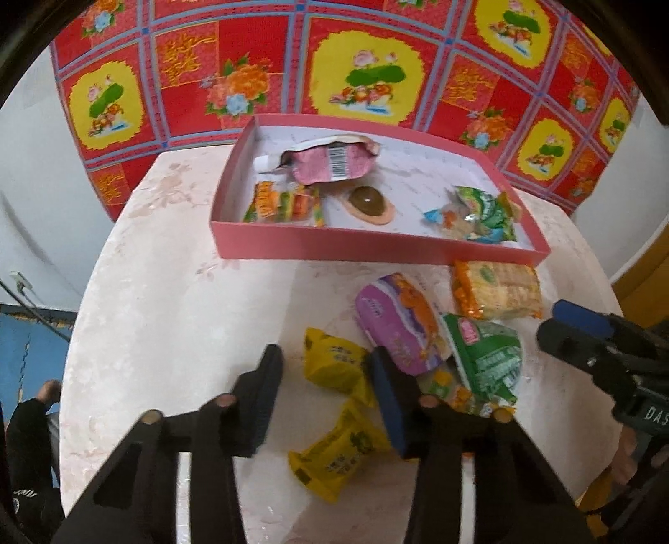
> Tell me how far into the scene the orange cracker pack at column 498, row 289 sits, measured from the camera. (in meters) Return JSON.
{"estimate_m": 0.145}
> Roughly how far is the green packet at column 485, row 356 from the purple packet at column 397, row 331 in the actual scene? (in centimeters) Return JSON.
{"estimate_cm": 4.9}
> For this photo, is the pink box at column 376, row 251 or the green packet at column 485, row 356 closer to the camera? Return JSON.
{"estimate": "green packet"}
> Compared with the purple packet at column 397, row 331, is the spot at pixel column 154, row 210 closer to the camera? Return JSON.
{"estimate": false}
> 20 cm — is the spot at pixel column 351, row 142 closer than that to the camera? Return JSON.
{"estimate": true}
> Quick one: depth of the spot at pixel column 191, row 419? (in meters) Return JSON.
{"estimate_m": 0.069}
